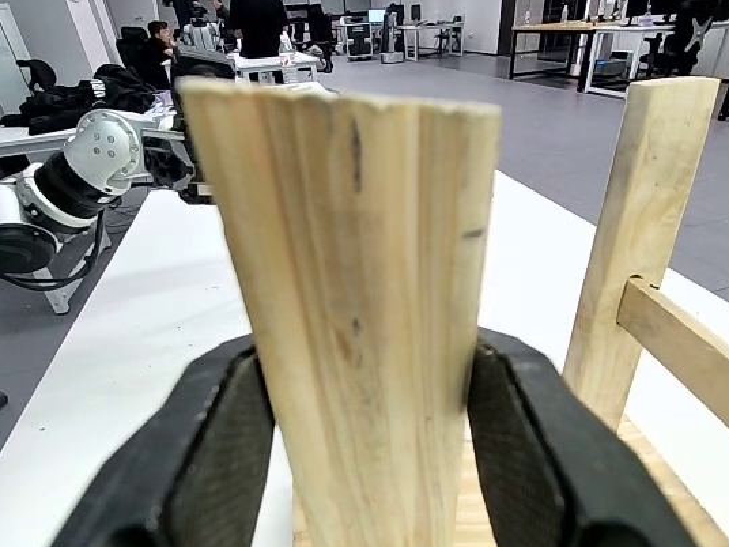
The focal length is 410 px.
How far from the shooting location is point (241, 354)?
7.9 centimetres

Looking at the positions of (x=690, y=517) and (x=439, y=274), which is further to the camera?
(x=690, y=517)

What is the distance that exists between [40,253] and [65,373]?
118 mm

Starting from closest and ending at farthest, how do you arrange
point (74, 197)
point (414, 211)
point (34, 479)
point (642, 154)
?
point (414, 211), point (642, 154), point (34, 479), point (74, 197)

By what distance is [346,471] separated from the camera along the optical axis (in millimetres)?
84

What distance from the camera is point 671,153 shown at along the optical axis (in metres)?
0.194

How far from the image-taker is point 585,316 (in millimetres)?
224

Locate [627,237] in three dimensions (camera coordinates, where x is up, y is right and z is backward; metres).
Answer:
(0.018, 0.134, -0.206)

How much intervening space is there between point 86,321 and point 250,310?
0.499 metres

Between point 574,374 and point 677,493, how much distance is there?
104mm

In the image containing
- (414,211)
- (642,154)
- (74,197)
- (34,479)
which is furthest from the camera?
(74,197)

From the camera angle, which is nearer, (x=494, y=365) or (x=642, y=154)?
(x=494, y=365)

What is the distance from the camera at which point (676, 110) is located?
0.186 meters

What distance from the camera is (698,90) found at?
0.605ft

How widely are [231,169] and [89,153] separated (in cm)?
39.8

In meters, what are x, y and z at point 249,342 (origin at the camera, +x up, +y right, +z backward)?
(-0.014, -0.023, -0.084)

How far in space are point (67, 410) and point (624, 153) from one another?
453 millimetres

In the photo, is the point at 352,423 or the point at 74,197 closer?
the point at 352,423

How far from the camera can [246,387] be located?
7.6cm

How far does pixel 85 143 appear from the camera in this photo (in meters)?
0.380

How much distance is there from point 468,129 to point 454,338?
0.120ft

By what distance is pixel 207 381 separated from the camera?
7.1cm

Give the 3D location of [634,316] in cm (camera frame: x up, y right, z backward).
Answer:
(-2.2, 14.0, -20.8)
